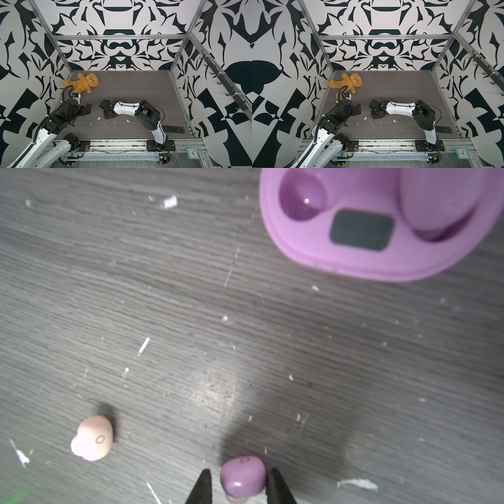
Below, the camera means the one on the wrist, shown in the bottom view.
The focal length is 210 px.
In the end effector frame, the vertical misalignment between the approach axis and the open lilac charging case near (409, 262) is 8.4cm up.
In the end effector frame, the vertical misalignment between the approach axis and the empty socket near (304, 197) is 9.9cm up.
In the end effector frame, the vertical misalignment between the approach axis and the loose lilac earbud near (242, 477) is 0.4cm up.
In the end effector frame, the vertical misalignment between the approach axis and the seated lilac earbud near (433, 200) is 9.6cm up.
The remaining forward travel before the fingers are even with the empty socket near (304, 197) is 1.2cm.
